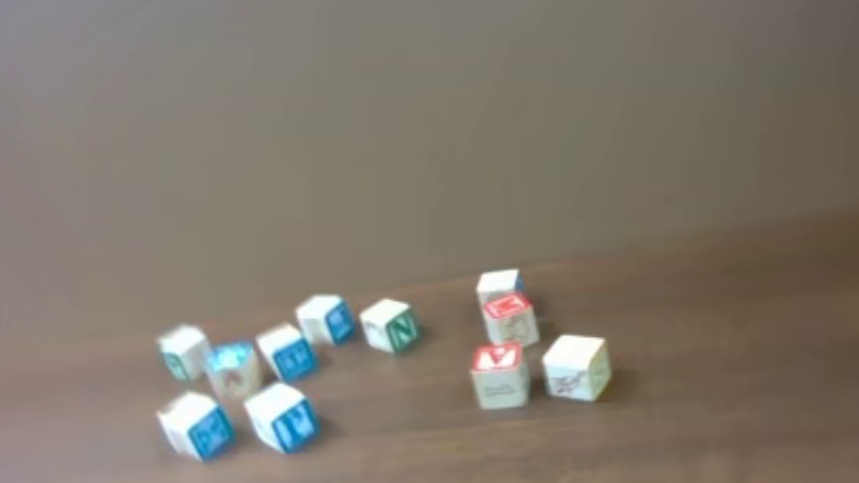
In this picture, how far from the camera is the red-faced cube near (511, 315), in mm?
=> About 492 mm.
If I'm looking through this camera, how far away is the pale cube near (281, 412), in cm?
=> 44.5 cm or so.
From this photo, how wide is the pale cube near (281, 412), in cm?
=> I'd estimate 4.0 cm.
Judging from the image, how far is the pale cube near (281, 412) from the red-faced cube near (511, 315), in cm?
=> Looks like 17.0 cm.
